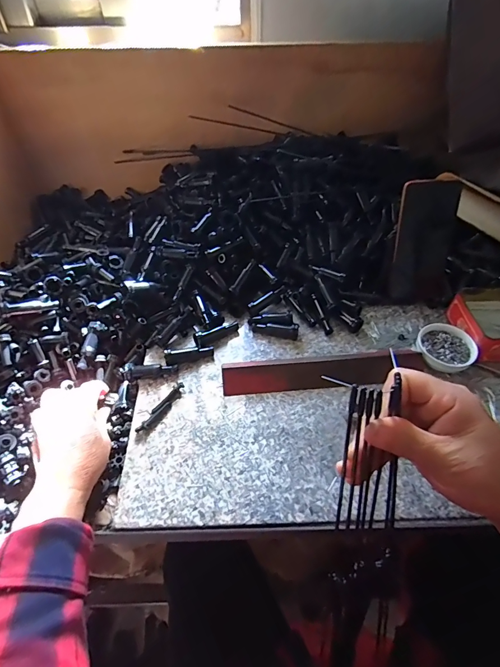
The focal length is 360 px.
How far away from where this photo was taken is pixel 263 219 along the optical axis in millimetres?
616

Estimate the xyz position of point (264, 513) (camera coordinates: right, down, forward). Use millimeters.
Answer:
(15, 185, 373)

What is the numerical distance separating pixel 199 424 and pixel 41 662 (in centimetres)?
23.9

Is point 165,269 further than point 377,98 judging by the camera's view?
No

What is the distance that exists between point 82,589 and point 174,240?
17.47 inches

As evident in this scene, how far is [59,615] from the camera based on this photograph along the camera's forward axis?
274 millimetres

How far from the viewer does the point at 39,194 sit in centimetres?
69.5

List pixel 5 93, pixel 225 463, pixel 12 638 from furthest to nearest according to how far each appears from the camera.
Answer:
pixel 5 93, pixel 225 463, pixel 12 638

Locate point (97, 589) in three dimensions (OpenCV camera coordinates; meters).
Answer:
(-0.380, 0.639, 0.907)

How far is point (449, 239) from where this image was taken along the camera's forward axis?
0.552 metres

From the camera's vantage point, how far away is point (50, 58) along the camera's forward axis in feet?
1.882

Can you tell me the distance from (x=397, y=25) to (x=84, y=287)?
26.99 inches

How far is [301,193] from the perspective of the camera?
59.6 centimetres

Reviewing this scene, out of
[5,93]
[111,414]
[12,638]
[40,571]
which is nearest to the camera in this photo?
[12,638]

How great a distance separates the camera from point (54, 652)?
25.3 centimetres

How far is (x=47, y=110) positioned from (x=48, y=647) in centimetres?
73.1

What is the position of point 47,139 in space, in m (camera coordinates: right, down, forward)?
(-0.362, -0.348, 0.651)

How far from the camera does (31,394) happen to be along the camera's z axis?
17.74 inches

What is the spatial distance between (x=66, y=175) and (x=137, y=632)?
1.104 m

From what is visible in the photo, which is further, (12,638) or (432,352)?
(432,352)

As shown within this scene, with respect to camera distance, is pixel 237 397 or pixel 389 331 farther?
pixel 389 331

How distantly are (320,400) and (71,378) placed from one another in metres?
0.332

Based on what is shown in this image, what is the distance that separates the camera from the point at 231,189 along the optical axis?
61.4 centimetres
